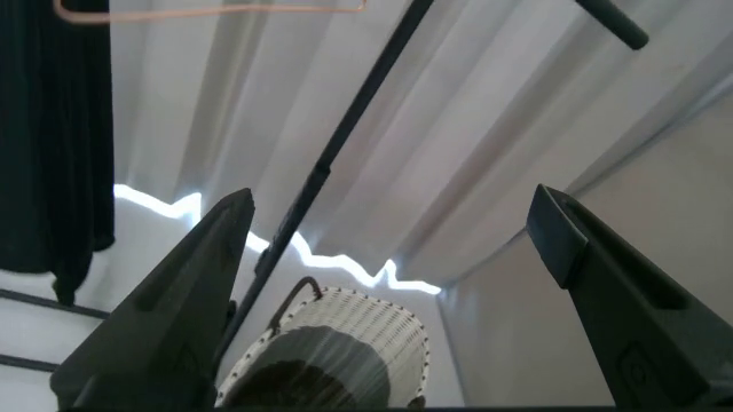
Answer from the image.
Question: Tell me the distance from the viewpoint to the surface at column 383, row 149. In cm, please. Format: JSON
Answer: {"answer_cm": 109.5}

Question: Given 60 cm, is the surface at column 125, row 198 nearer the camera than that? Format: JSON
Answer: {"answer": false}

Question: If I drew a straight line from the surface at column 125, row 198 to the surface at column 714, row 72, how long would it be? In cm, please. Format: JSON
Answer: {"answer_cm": 175.7}

